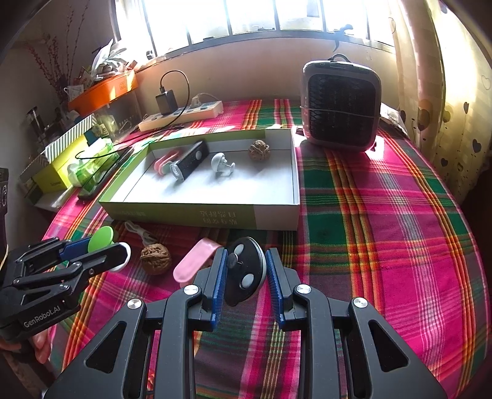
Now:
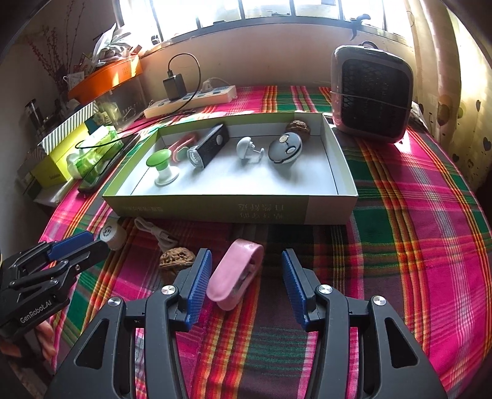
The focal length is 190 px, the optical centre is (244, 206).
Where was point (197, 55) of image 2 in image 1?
[187, 72]
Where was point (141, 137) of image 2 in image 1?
[135, 150]
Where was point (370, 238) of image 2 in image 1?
[320, 239]
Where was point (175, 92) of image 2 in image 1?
[166, 107]
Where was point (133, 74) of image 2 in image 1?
[129, 89]
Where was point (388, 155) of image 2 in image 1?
[356, 163]
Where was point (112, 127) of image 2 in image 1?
[109, 140]
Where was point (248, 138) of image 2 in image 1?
[221, 154]
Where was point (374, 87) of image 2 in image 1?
[340, 99]
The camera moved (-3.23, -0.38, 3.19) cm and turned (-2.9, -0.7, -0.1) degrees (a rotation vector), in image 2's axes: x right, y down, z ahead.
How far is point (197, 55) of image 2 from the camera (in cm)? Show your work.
In image 1: (187, 72)
Lens distortion: too large to triangulate
Depth ~ 43.4 cm
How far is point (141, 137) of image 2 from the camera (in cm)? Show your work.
In image 1: (135, 150)
Lens distortion: too large to triangulate
Depth ~ 34.4 cm
